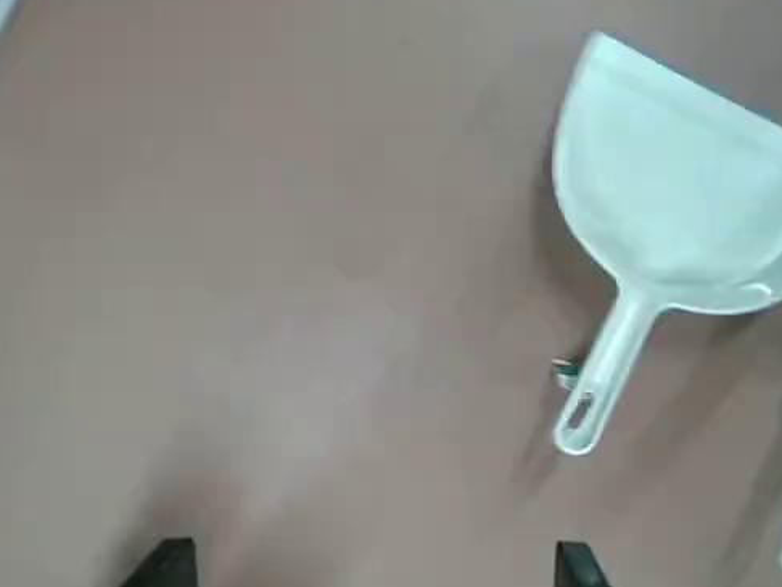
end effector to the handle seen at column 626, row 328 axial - 0.313 m
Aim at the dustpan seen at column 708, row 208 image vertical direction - up
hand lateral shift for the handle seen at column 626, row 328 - right by 0.161 m
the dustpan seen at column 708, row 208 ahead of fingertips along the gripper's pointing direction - 0.356 m
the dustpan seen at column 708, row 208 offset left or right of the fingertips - right by 0.235 m
